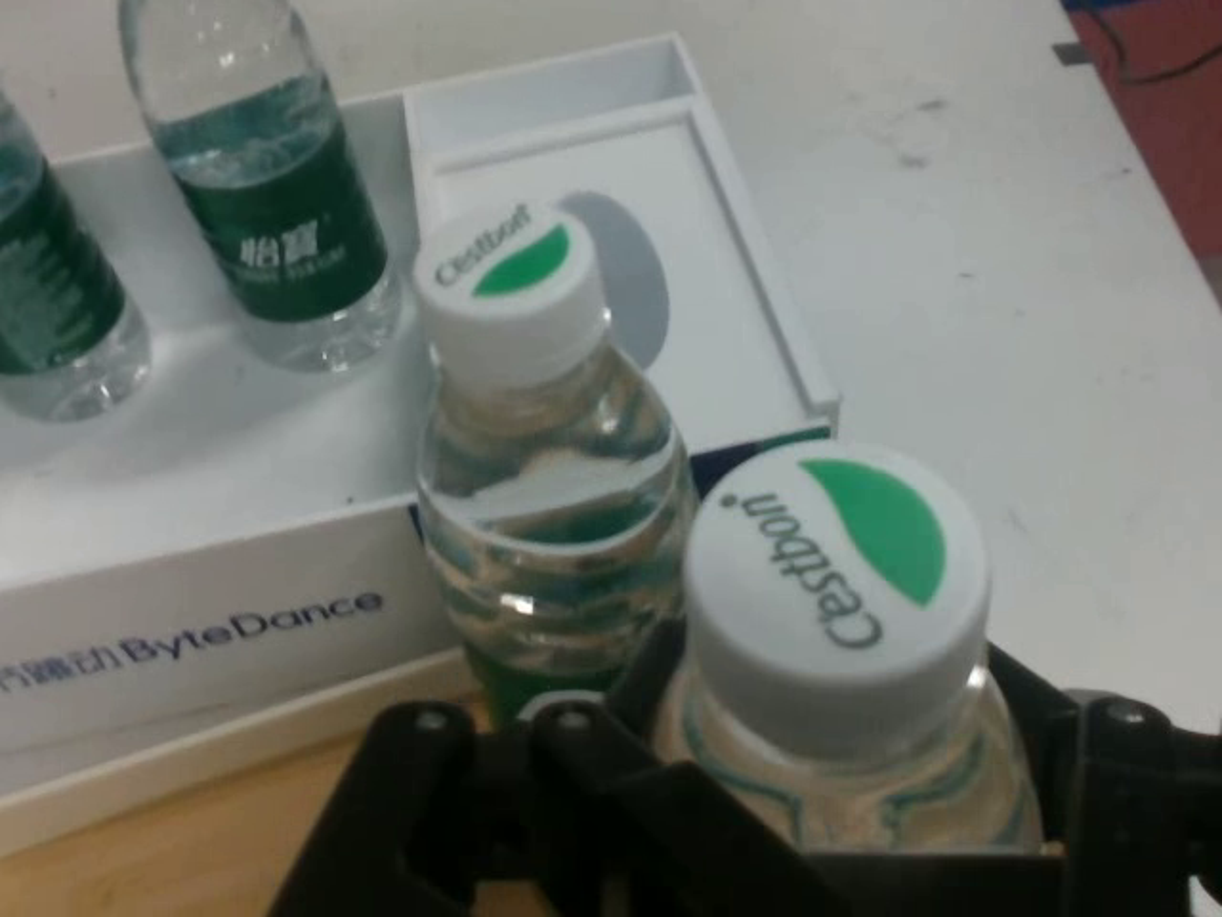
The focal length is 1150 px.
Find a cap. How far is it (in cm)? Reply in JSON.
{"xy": [837, 564], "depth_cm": 13.7}
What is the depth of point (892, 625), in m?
0.130
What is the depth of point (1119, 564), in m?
0.364
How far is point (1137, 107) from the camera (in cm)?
70.6
